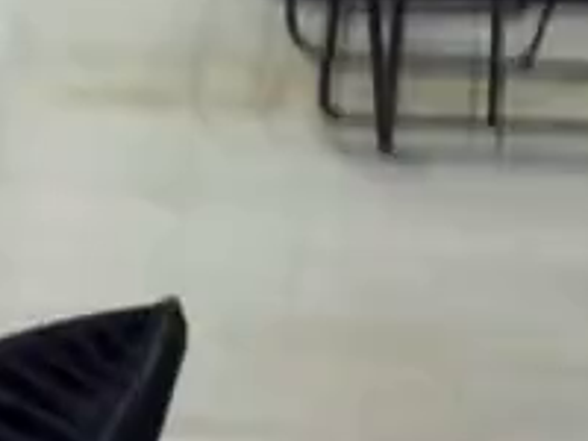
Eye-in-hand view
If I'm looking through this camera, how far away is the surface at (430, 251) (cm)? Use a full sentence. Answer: From the viewpoint of this photo, the surface at (430, 251) is 38.6 centimeters away.
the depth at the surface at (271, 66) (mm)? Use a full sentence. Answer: From the viewpoint of this photo, the surface at (271, 66) is 446 millimeters away.
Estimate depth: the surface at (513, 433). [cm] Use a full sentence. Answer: From the viewpoint of this photo, the surface at (513, 433) is 34.3 centimeters away.
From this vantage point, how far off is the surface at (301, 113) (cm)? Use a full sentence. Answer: The camera sees the surface at (301, 113) at a depth of 43.0 centimeters.
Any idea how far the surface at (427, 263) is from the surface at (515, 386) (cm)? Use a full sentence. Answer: The estimated distance from the surface at (515, 386) to the surface at (427, 263) is 5.7 centimeters.
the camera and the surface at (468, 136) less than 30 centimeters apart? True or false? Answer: False.
